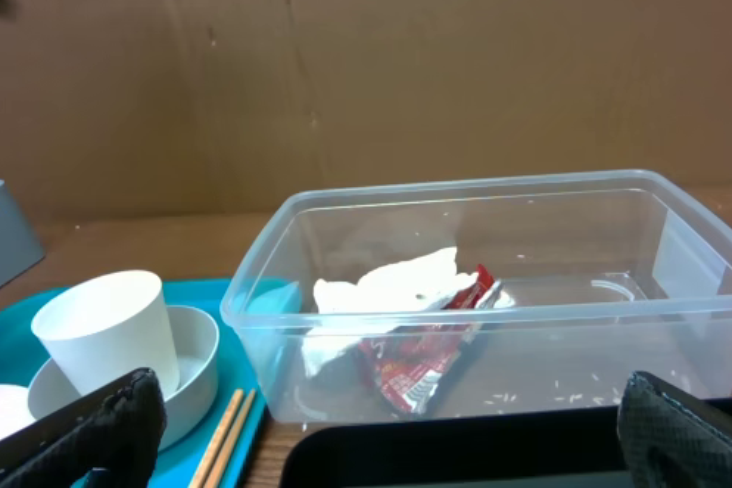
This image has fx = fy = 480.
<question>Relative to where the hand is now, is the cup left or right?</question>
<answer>Left.</answer>
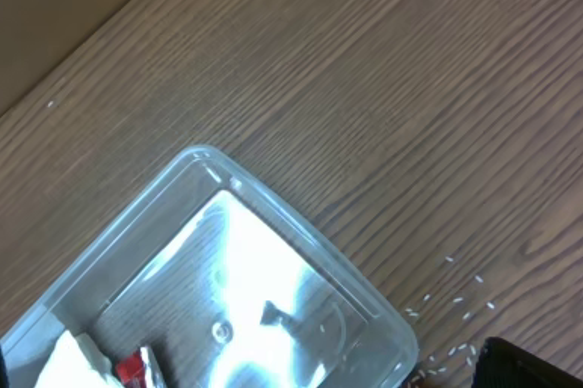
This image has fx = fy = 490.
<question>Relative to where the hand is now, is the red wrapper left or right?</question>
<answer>Left.</answer>
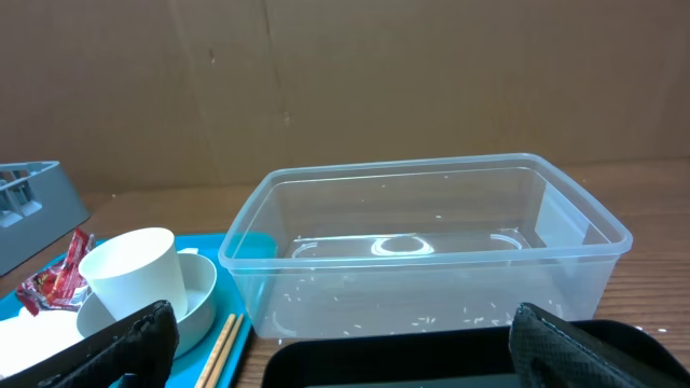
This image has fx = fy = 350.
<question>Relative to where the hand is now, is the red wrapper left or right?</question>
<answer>Left.</answer>
